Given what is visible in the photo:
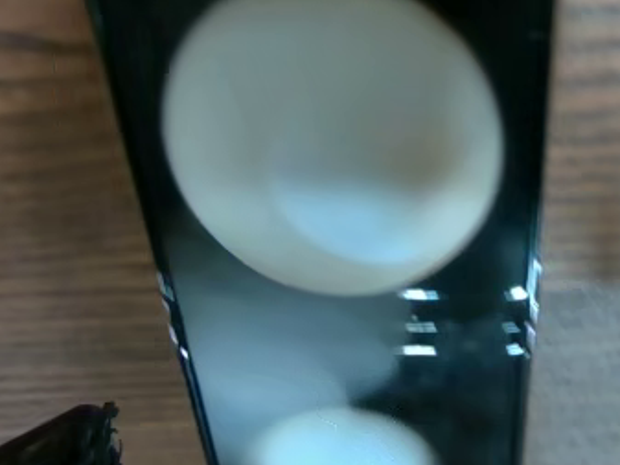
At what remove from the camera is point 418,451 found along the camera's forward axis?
12.9cm

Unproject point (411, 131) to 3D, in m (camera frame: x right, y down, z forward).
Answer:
(0.017, -0.017, 0.096)

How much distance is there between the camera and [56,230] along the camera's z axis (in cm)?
12.9

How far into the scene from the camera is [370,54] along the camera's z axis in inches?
3.64

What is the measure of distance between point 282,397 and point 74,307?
49mm

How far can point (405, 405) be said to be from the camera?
12.3 centimetres

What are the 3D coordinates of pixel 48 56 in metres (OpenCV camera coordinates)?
(-0.045, -0.031, 0.112)

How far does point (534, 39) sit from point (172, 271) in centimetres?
7.8

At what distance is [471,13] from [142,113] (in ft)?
0.19

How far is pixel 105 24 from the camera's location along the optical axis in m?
0.10

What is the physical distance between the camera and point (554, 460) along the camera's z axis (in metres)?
0.13

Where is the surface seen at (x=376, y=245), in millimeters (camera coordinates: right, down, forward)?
(12, 2, 107)

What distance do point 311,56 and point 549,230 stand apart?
0.174 feet

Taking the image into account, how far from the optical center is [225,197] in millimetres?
109

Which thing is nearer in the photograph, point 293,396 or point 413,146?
point 413,146

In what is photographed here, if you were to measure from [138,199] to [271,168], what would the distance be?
28mm

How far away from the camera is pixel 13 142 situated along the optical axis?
12.2 centimetres

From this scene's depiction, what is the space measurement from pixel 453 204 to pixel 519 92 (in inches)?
0.86

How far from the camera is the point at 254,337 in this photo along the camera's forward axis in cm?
12.2

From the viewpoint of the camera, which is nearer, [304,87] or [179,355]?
[304,87]
